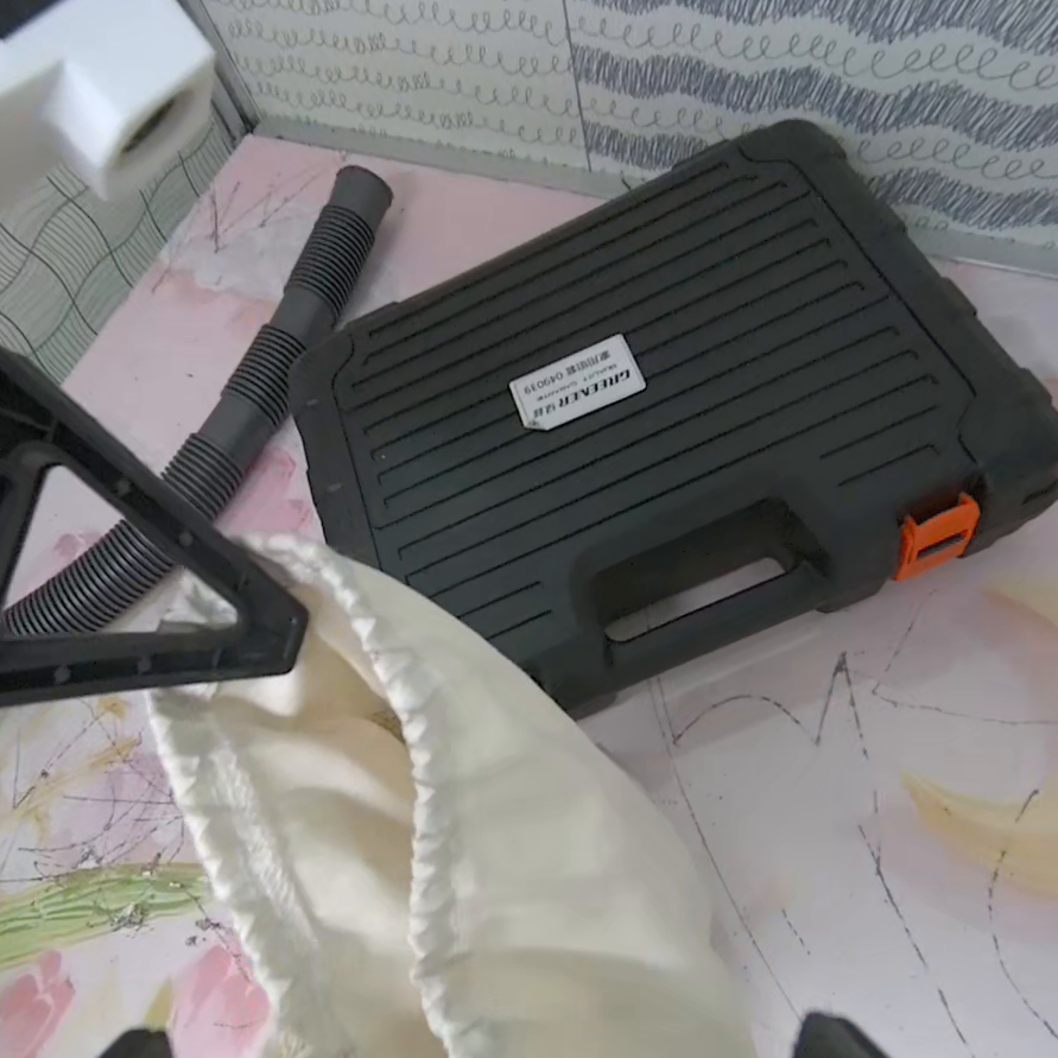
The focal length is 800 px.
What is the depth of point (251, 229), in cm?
71.4
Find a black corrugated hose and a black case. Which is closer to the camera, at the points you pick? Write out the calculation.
Black corrugated hose: at (334, 253), depth ≈ 61.1 cm
Black case: at (832, 420), depth ≈ 40.3 cm
Depths: 40.3 < 61.1
Answer: black case
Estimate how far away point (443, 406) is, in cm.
47.3
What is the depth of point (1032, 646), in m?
0.409
